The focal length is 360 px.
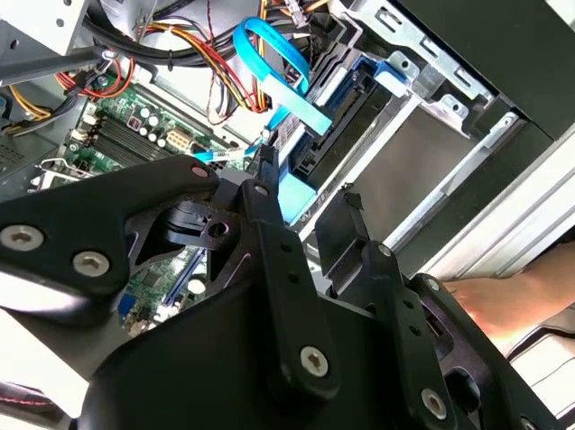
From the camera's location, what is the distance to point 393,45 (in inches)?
6.85

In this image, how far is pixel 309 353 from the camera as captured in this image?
0.065m

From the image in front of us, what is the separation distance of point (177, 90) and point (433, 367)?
1.034ft

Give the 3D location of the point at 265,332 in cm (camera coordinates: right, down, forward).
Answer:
(-0.4, 2.3, 7.0)

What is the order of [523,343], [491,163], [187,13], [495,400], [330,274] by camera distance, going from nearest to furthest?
1. [495,400]
2. [330,274]
3. [491,163]
4. [187,13]
5. [523,343]

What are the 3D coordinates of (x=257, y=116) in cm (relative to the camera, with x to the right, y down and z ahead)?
(-2.8, -9.3, 33.6)

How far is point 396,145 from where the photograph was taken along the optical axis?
0.312 m

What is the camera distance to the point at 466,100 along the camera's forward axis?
181 mm

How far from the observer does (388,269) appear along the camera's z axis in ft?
0.376

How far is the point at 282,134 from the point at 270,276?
179mm

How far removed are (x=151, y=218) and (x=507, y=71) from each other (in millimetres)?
167

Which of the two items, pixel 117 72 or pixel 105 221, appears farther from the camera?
pixel 117 72

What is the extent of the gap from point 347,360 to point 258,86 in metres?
0.227

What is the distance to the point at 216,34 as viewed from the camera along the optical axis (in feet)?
0.995

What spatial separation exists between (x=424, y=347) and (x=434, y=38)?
0.457 ft

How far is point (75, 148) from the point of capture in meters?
0.335

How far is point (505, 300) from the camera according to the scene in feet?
1.352

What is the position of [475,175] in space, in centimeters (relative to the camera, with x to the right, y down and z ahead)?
(9.9, -2.1, 18.7)

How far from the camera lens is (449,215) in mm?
198

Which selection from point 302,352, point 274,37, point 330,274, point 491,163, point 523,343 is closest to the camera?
point 302,352

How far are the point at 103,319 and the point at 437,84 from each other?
0.613 ft

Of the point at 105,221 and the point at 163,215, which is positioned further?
the point at 163,215

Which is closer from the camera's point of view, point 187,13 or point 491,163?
point 491,163
